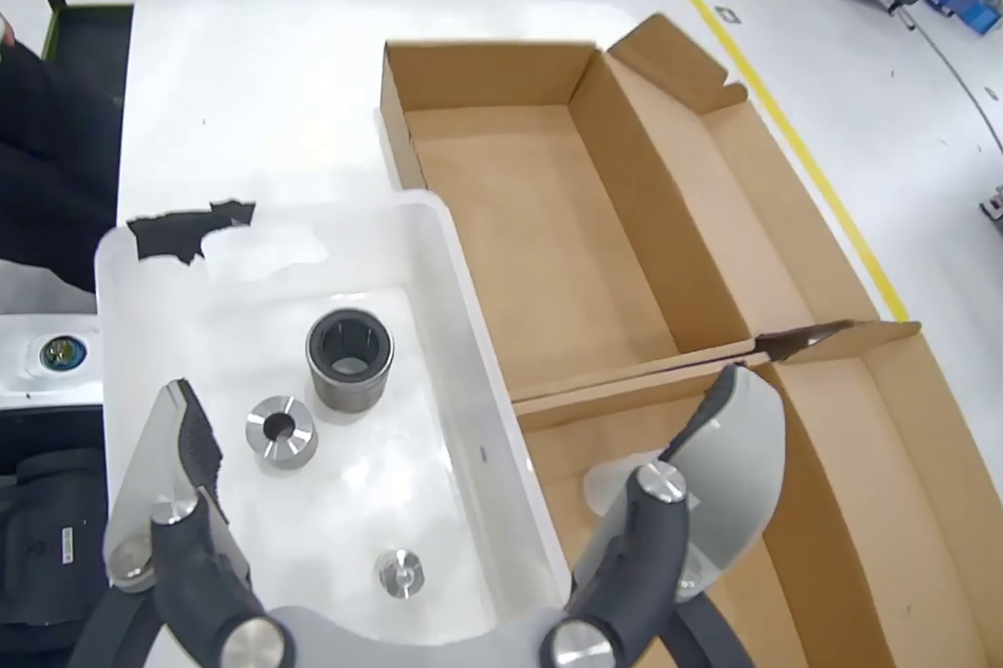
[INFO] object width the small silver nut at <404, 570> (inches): 1.0
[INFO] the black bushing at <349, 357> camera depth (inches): 11.8
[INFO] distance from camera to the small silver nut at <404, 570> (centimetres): 24.1
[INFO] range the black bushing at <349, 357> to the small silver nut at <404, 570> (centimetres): 13.7
